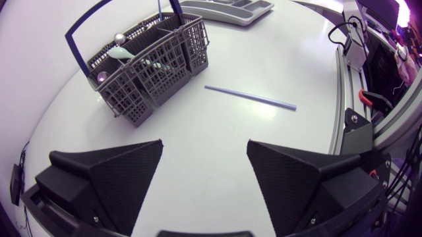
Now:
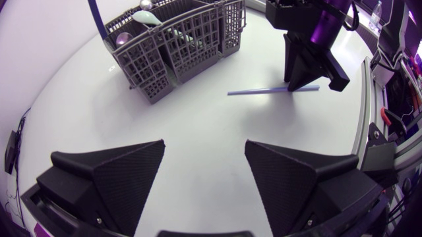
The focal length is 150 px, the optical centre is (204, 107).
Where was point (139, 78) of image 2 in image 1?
[121, 107]
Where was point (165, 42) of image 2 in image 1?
[136, 74]
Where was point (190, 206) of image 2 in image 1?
[179, 211]
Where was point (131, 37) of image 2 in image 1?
[108, 74]
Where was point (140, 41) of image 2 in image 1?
[115, 77]
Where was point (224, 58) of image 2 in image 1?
[195, 76]
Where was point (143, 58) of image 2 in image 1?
[121, 91]
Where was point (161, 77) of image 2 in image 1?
[139, 103]
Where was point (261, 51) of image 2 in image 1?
[229, 62]
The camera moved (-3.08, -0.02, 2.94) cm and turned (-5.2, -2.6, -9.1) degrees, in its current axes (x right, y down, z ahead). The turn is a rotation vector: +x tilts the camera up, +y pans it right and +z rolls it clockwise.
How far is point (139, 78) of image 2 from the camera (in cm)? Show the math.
Same point in image 1: (121, 107)
Lens distortion: too large to triangulate
Depth ≈ 18.5 cm
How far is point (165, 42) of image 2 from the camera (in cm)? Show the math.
Same point in image 1: (136, 74)
Lens distortion: too large to triangulate
Depth ≈ 16.9 cm
